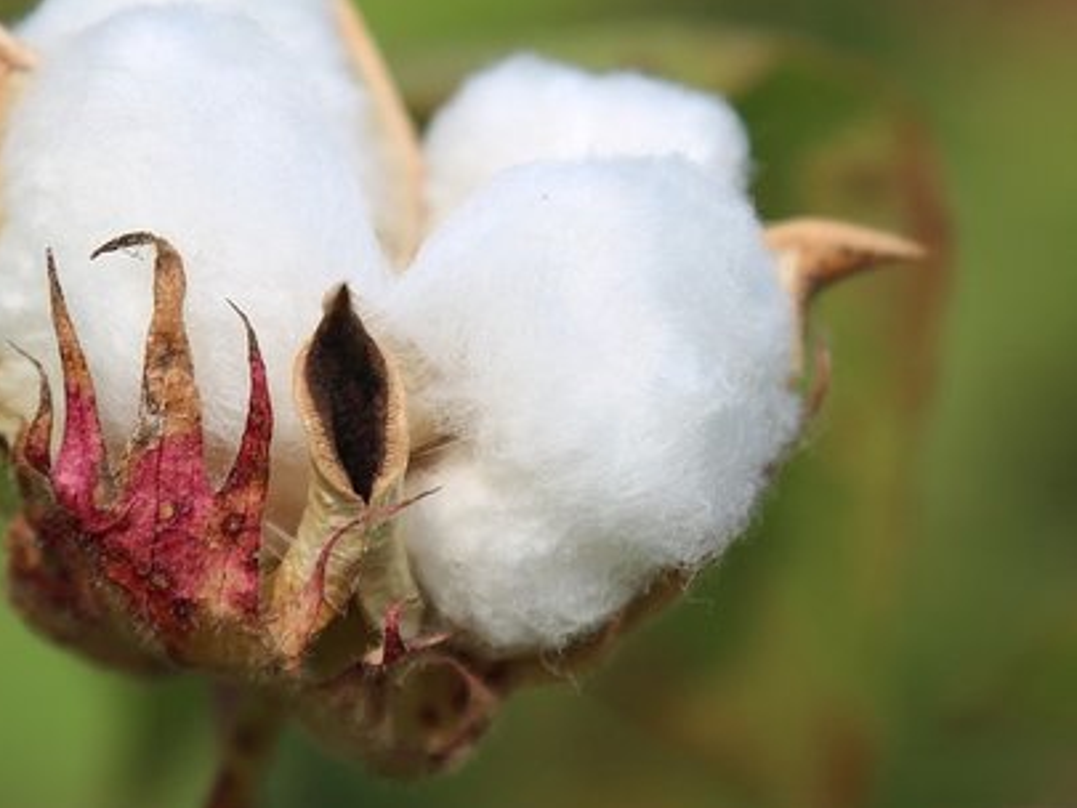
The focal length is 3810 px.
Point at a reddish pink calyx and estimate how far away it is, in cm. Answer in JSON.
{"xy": [150, 490], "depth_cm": 22.8}
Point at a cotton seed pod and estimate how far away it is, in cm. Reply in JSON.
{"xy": [349, 344], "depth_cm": 22.4}
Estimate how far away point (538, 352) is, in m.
0.229
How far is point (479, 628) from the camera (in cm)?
23.6
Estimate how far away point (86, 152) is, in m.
0.237
